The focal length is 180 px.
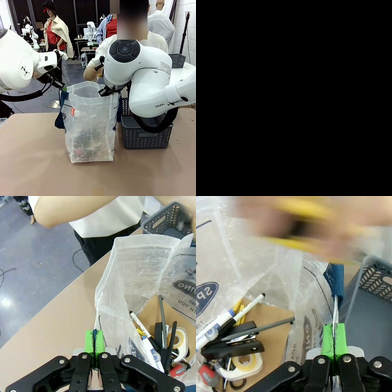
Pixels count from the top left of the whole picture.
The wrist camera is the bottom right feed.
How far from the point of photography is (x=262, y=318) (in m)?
0.40

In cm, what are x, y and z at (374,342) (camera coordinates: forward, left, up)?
(43.2, -20.6, -12.5)

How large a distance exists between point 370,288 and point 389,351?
0.592ft

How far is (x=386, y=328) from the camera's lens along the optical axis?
45.4 centimetres

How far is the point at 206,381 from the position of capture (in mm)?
311

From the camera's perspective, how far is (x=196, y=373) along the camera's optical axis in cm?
32.9

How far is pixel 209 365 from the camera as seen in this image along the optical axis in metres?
0.33

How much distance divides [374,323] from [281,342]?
0.821 ft

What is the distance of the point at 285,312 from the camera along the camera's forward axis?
40.9 cm

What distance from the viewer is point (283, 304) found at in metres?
0.40

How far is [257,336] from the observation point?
37.9 cm

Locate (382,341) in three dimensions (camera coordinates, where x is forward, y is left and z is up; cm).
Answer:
(43.7, -23.2, -12.7)

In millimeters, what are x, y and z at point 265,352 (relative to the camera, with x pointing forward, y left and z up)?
(368, 60, -120)

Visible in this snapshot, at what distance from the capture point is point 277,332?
0.39m

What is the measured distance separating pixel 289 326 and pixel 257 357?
103 millimetres

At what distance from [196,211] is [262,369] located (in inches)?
11.91
